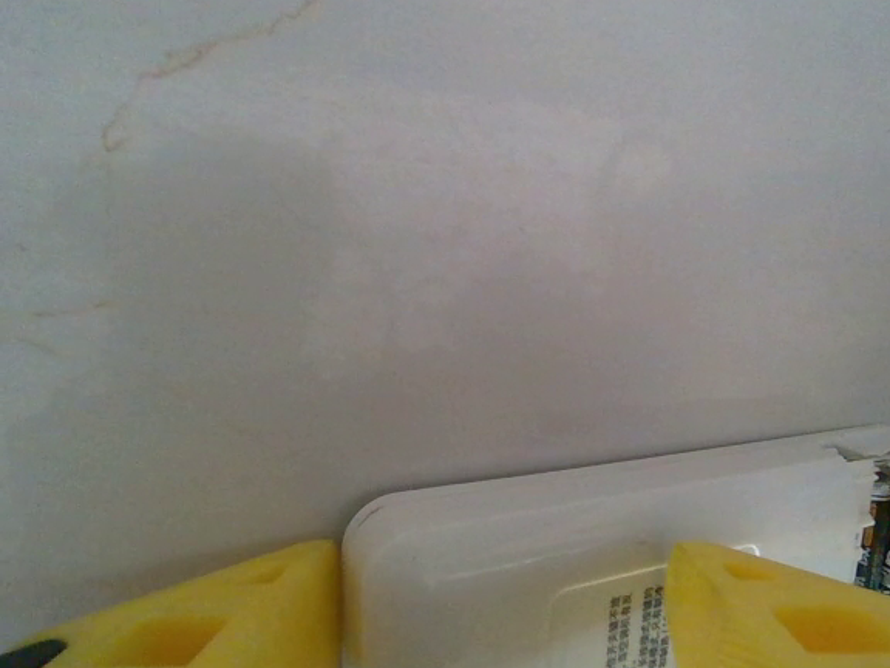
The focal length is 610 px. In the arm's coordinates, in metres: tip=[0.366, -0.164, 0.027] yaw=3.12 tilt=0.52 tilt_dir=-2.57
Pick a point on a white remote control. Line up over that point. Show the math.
White remote control: pixel (510, 511)
Spot straight below the gripper: (505, 573)
Error right in the image ~ 0.000 m
Error up in the image ~ 0.011 m
Image right, in the arm's axes = (cos(yaw), sin(yaw)) = (cos(3.12), sin(3.12)) = (-1.000, 0.022)
Image up, in the arm's axes = (-sin(yaw), cos(yaw)) = (-0.022, -1.000)
Move = error right * image right + error up * image up = 0.000 * (-1.000, 0.022) + 0.011 * (-0.022, -1.000) = (0.000, -0.011) m
Target = tip + move = (0.366, -0.164) + (0.000, -0.011) = (0.366, -0.175) m
Length of the move = sqrt(0.000**2 + (-0.011)**2) = 0.011 m
Already lined up (within 0.02 m)? 0.011 < 0.02, so yes
